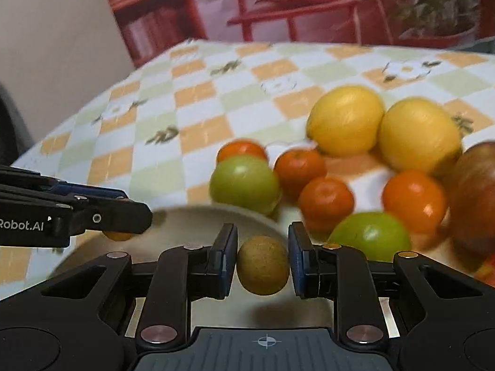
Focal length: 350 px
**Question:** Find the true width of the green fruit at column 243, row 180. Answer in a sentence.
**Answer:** A gripper closing on the green fruit at column 243, row 180 needs an opening of about 48 mm.

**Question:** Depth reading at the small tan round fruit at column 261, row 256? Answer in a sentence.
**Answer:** The distance from the camera to the small tan round fruit at column 261, row 256 is 129 mm.

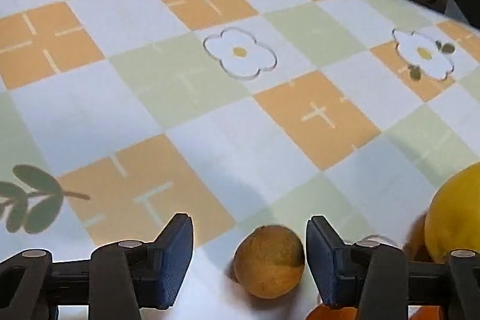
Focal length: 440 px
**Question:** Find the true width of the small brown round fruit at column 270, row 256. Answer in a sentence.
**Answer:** A gripper closing on the small brown round fruit at column 270, row 256 needs an opening of about 28 mm.

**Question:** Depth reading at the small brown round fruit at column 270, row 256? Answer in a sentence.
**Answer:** The distance from the camera to the small brown round fruit at column 270, row 256 is 155 mm.

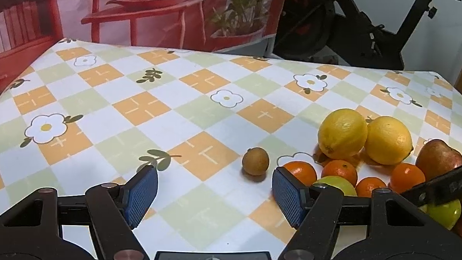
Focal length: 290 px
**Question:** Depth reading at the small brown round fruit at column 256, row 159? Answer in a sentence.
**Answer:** The distance from the camera to the small brown round fruit at column 256, row 159 is 275 mm.

